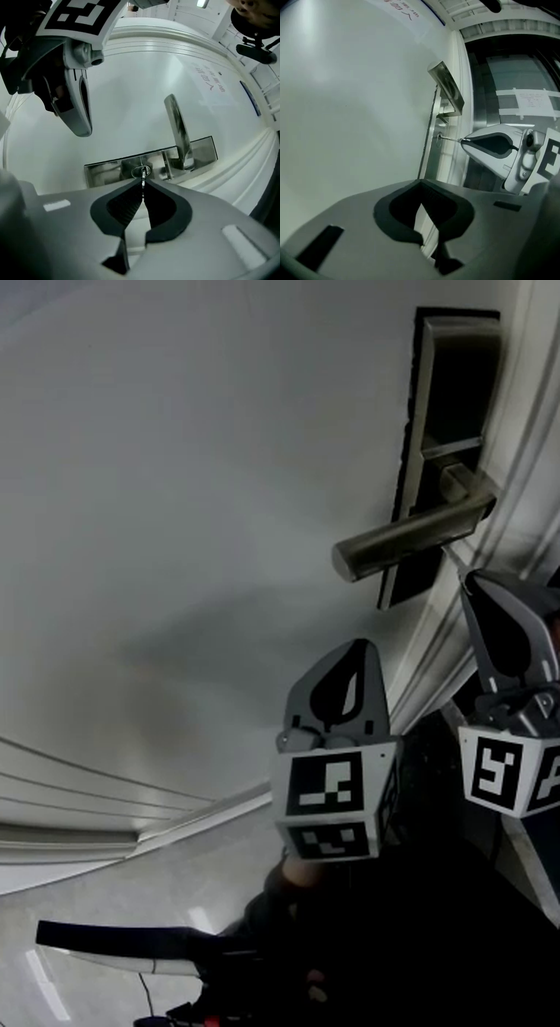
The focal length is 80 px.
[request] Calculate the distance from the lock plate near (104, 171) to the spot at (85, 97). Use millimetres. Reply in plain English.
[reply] Going straight from the lock plate near (104, 171) to the spot at (85, 97) covers 142mm.
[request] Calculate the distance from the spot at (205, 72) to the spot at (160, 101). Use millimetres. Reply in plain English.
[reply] Going straight from the spot at (205, 72) to the spot at (160, 101) covers 310mm.
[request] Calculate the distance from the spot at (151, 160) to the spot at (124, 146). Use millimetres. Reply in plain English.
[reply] Going straight from the spot at (151, 160) to the spot at (124, 146) covers 67mm.
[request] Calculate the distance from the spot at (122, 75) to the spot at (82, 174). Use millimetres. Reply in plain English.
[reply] Going straight from the spot at (122, 75) to the spot at (82, 174) covers 306mm.
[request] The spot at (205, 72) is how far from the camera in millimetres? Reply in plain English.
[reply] Looking through the camera, the spot at (205, 72) is about 241mm away.
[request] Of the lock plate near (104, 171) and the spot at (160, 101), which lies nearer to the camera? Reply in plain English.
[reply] Comparing the lock plate near (104, 171) with the spot at (160, 101), the nearer to the camera is the lock plate near (104, 171).
